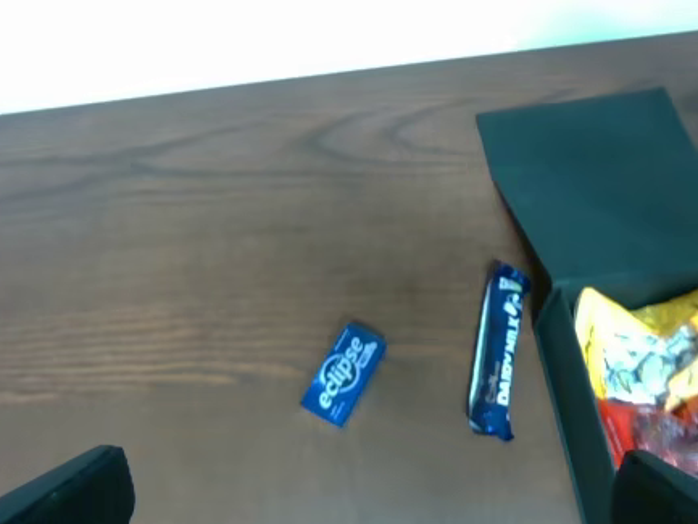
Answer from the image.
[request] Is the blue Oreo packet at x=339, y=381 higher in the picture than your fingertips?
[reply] yes
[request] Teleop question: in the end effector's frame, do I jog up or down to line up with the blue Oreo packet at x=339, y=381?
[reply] down
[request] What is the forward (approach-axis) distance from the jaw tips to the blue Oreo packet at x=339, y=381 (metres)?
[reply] 0.27
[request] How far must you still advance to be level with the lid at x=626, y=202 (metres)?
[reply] 0.37
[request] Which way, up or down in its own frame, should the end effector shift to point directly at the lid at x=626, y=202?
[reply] down
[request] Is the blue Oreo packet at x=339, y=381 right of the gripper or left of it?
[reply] left
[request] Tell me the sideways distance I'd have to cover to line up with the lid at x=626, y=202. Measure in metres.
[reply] right by 0.23
